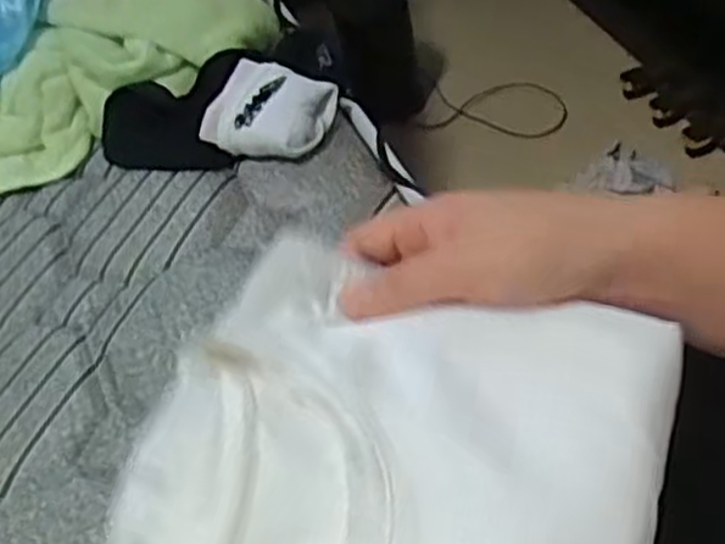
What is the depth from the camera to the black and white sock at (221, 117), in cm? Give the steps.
Edges: (102, 124), (339, 96)
Physical span parallel to the image plane ≈ 18.4 cm
Span in pixels = √((339 - 102)² + (124 - 96)²) = 239 px
Focal length ≈ 870 px
Distance from the camera = focal length · physical span / span in pixels = 870 · 18.4 / 239 = 67.0 cm
